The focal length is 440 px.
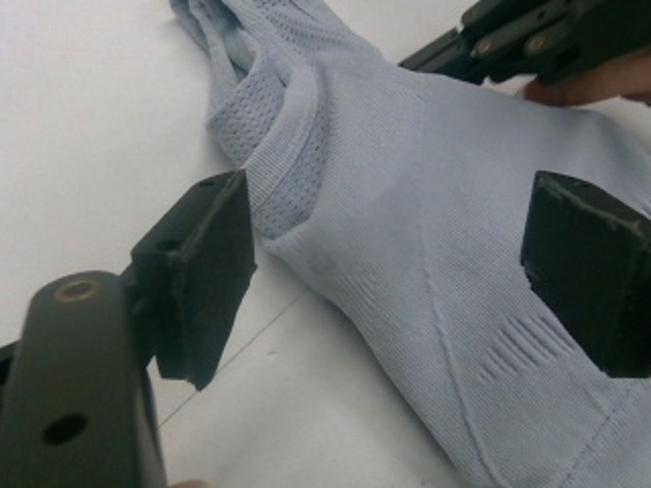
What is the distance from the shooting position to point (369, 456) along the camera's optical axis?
150mm

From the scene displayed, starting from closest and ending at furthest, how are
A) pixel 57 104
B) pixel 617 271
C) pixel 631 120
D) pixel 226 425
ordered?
pixel 617 271
pixel 226 425
pixel 57 104
pixel 631 120

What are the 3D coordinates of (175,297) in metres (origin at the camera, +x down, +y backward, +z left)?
(0.009, -0.076, 0.025)

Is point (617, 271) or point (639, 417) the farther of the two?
point (639, 417)

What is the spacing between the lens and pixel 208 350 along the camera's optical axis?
0.088 m

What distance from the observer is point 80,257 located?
0.166 m

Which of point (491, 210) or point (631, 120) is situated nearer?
point (491, 210)

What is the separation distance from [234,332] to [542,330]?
113 mm

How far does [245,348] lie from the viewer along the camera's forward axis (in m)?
0.160

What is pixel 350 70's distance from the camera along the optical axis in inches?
7.28

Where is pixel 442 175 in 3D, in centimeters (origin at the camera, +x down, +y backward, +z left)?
(-2.6, -16.7, -4.5)

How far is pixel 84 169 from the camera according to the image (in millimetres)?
183

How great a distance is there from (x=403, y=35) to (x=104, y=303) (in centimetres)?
24.9

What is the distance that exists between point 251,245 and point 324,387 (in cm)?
7.4

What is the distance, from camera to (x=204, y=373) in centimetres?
8.6

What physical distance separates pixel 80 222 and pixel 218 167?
57 millimetres

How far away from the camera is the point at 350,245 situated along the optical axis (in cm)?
15.6

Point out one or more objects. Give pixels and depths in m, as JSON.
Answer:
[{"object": "cloth", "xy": [418, 226], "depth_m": 0.160}]
